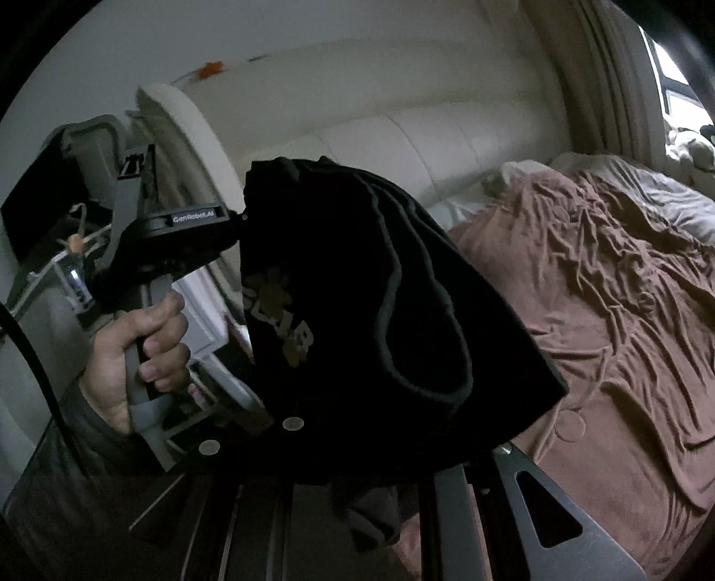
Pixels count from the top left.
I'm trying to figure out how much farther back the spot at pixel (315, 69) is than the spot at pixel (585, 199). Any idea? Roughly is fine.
The spot at pixel (315, 69) is farther by 4 inches.
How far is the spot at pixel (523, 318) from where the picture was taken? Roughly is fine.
Somewhere near 16 inches.
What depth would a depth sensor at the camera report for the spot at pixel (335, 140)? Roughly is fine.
Around 29 inches.
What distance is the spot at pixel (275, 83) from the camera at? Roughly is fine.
Close to 25 inches.
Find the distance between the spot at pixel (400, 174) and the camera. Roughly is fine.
Roughly 32 inches from the viewpoint.
